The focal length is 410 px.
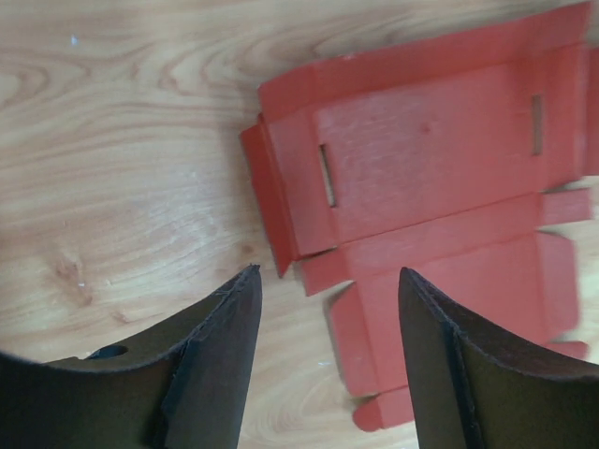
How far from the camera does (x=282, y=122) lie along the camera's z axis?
197 millimetres

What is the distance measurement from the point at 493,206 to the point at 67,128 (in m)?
0.231

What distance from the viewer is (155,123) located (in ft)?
0.674

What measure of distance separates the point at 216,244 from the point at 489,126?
0.165m

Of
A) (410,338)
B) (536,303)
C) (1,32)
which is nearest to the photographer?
(410,338)

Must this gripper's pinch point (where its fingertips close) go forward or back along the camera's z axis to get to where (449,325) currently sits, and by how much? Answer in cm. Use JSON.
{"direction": "back", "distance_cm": 5.9}

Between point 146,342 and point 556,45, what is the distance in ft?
0.774

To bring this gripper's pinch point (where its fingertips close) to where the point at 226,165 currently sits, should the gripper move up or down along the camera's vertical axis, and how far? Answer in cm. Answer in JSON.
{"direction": "up", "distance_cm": 4.9}

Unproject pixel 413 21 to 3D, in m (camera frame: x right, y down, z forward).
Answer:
(0.059, -0.105, 0.205)

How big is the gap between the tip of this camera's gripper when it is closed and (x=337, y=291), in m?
0.089

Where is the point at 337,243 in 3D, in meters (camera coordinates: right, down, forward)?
(0.022, 0.011, 0.228)

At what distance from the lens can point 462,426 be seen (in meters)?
0.073

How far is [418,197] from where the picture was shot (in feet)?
0.744

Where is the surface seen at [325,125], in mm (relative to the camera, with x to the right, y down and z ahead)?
(14, -51, 208)

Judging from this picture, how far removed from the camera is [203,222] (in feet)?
0.718

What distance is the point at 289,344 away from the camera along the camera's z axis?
0.787ft

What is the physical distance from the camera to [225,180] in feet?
0.705

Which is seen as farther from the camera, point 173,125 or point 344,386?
point 344,386

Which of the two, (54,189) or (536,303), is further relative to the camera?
(536,303)

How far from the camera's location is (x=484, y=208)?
232 millimetres

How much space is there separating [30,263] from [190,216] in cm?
8.3

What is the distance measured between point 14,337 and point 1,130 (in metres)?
0.107

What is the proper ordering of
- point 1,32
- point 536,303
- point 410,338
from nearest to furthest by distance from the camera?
1. point 410,338
2. point 1,32
3. point 536,303

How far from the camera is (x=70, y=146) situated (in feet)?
0.671

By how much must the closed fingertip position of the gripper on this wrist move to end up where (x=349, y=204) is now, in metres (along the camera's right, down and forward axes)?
(0.017, -0.030, 0.075)

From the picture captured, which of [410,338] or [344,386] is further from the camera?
[344,386]

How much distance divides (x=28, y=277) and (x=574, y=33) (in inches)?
12.19
